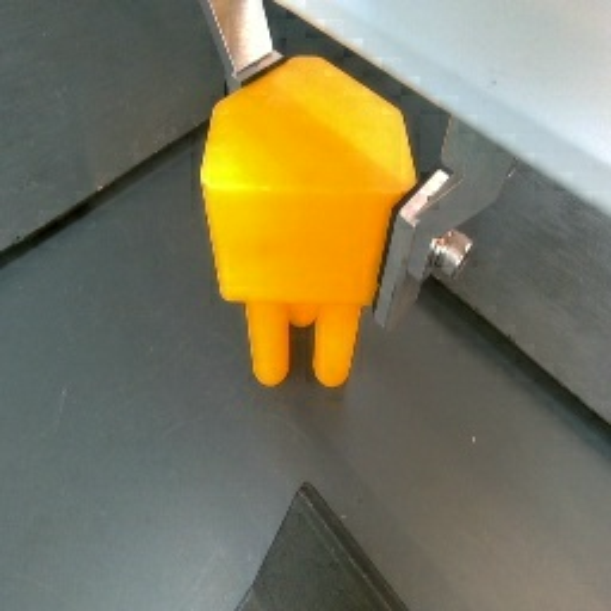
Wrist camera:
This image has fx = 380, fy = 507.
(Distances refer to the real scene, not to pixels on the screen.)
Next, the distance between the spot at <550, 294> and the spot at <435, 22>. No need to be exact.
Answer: roughly 16 centimetres
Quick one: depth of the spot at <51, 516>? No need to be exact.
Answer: It's roughly 16 centimetres from the lens.
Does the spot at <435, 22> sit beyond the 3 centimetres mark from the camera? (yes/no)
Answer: yes
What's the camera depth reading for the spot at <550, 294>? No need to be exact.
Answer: Depth: 18 centimetres.
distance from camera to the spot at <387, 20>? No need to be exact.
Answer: I'd say 7 centimetres.
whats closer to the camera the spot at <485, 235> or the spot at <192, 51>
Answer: That would be the spot at <485, 235>.
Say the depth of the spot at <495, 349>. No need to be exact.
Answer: It's 20 centimetres away.
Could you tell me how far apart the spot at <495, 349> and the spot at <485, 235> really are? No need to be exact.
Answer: About 5 centimetres apart.
